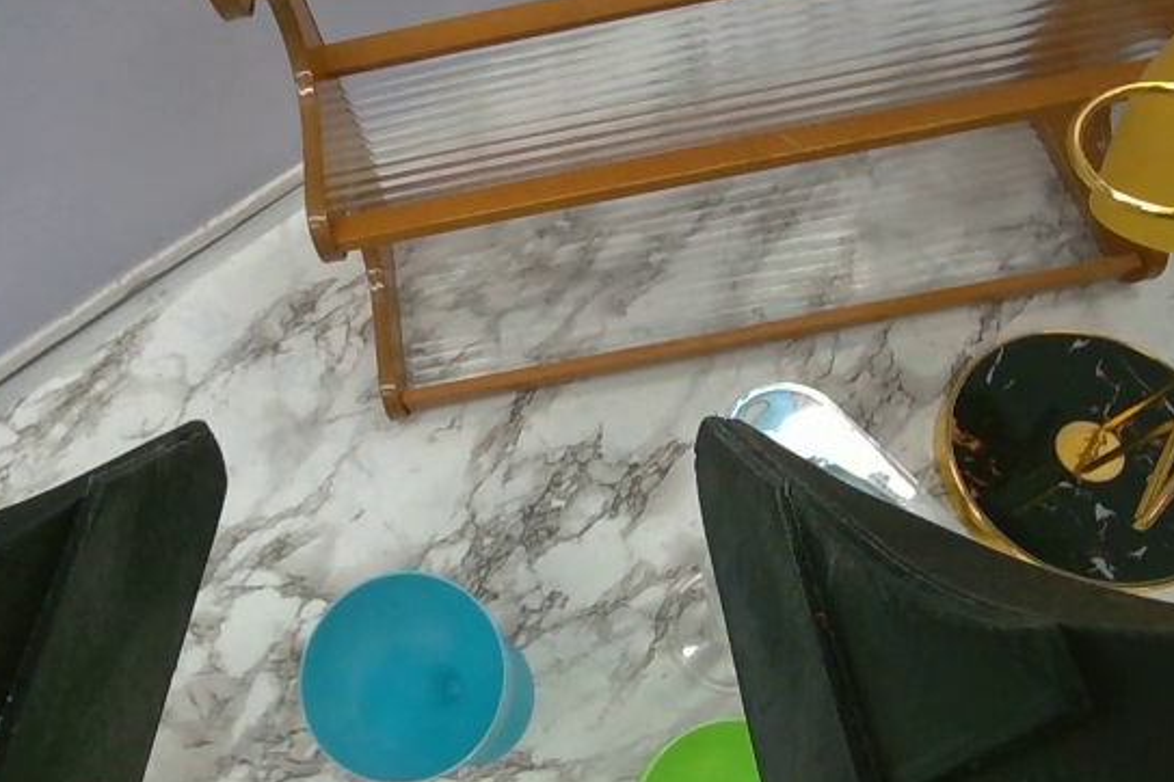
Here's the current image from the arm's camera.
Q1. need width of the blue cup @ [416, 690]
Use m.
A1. Maybe 0.088 m.

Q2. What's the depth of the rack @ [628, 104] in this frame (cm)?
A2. 65.3 cm, roughly.

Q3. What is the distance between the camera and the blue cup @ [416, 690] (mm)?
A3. Its depth is about 392 mm.

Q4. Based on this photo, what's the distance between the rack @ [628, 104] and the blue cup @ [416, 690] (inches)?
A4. 17.8 in or so.

